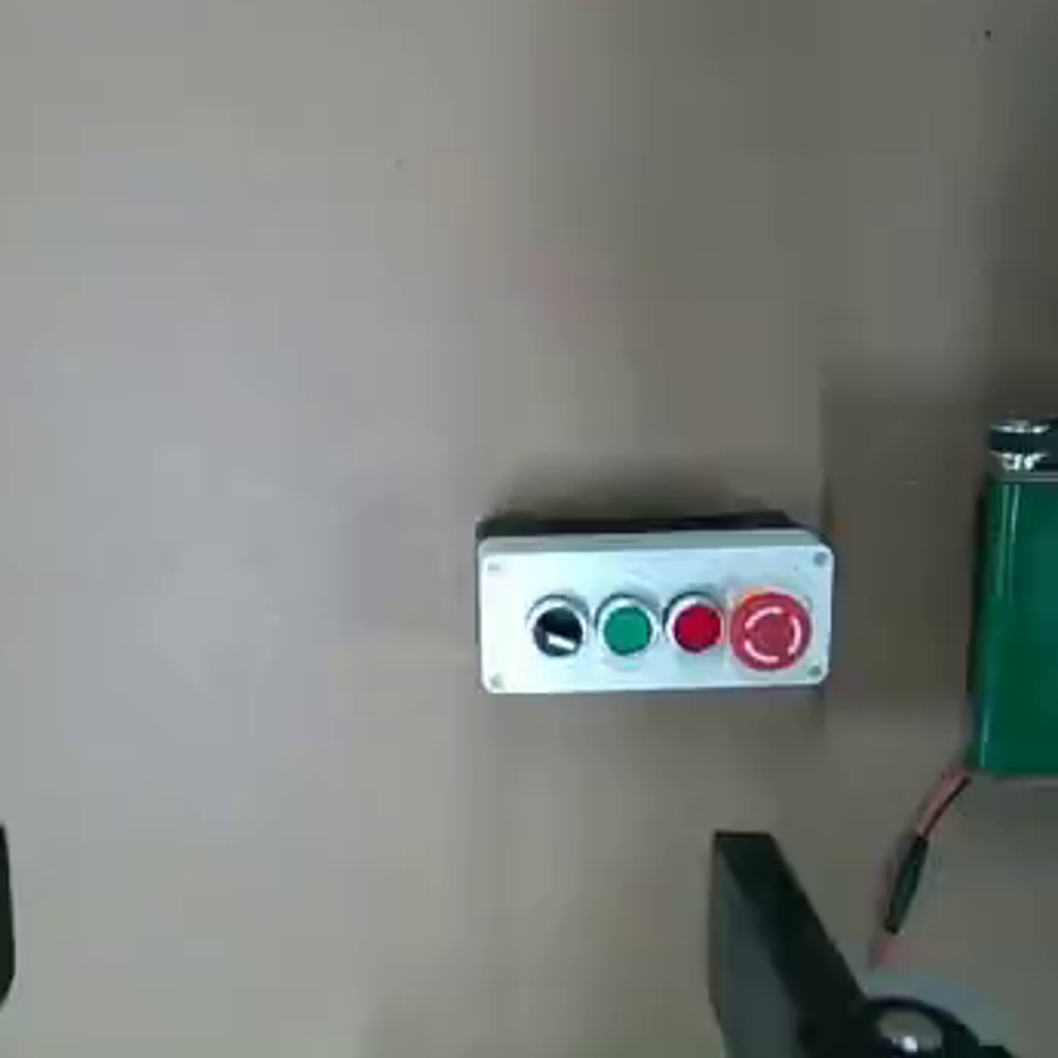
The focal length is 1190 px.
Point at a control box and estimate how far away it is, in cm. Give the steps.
Position in the image: (587, 608)
Edge pixels: (480, 612), (830, 604)
Size in pixels = sqrt((830 - 480)^2 + (612 - 604)^2) = 350 px
Physical size ≈ 16.9 cm
Distance = focal length * physical size / size in pixels = 1190 * 16.9 / 350 = 57.5 cm
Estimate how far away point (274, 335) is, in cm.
61.8
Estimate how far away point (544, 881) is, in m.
0.678
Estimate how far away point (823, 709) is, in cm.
65.7
